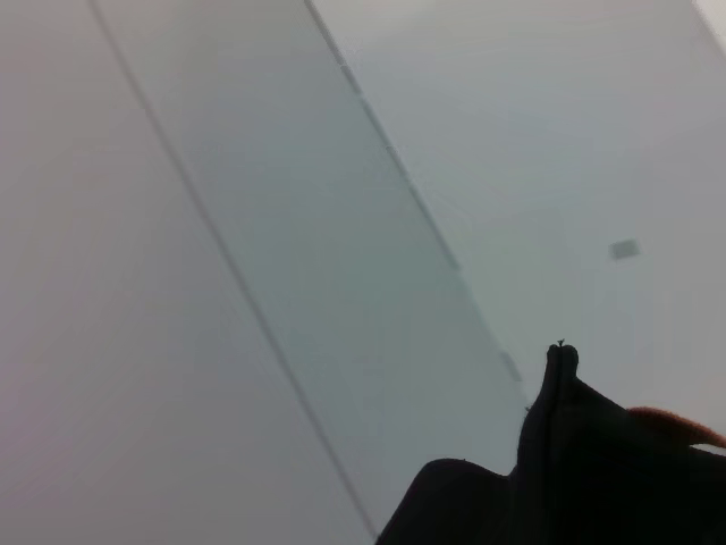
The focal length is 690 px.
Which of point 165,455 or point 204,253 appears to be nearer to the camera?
point 165,455

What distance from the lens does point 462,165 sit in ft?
3.114

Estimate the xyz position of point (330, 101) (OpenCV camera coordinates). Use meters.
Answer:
(-0.033, -0.235, 0.933)

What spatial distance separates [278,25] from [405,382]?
19.77 inches

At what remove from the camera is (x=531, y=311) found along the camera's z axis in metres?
0.937

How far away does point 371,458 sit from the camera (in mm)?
662

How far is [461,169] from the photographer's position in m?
0.951

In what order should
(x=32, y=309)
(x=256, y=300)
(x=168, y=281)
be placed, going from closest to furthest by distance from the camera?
1. (x=32, y=309)
2. (x=168, y=281)
3. (x=256, y=300)

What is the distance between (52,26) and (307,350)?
0.367 metres

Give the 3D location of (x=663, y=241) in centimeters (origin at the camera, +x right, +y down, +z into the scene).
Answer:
(37.4, -4.2, 84.7)

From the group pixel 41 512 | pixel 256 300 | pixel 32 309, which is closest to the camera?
pixel 41 512

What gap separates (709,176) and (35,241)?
0.721 metres

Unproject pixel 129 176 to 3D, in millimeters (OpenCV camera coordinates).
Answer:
(-193, -85, 594)

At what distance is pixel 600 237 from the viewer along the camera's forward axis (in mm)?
880

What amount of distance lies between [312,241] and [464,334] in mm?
273

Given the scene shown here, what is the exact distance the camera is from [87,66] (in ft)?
2.033

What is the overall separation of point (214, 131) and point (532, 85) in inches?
16.57

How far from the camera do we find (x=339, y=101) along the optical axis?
37.49 inches

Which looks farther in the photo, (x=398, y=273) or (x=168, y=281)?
(x=398, y=273)

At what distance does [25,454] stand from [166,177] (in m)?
0.286

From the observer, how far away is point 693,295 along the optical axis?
84.1cm

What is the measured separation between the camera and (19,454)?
0.419 metres

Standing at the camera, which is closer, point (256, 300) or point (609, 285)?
point (256, 300)
